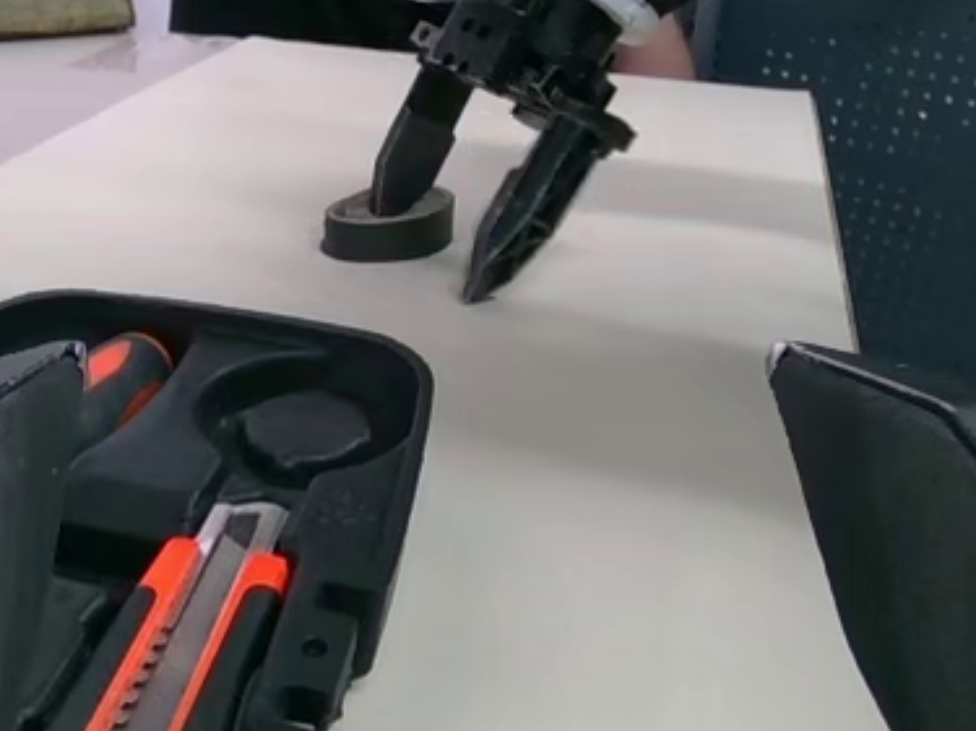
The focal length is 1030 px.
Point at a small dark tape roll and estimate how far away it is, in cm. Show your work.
Position in the image: (355, 232)
Edges: (325, 228), (450, 223)
Span in pixels = √((450 − 325)² + (228 − 223)²) = 125 px
Real span ≈ 5.0 cm
Distance = focal length × real span / span in pixels = 1030 × 5.0 / 125 = 41.2 cm
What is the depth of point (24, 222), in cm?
42.2
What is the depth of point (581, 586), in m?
0.235
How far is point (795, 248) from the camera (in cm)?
41.2
